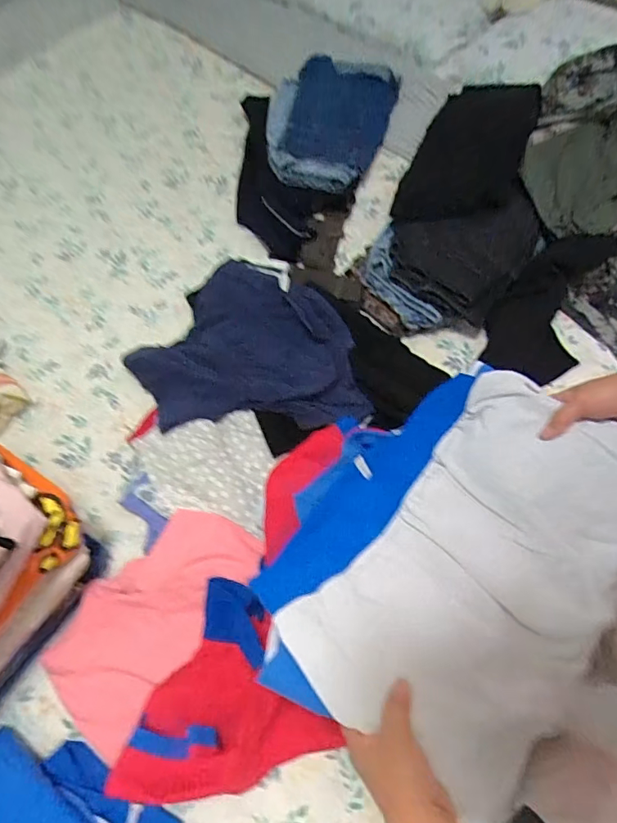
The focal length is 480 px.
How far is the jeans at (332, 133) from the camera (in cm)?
104.6
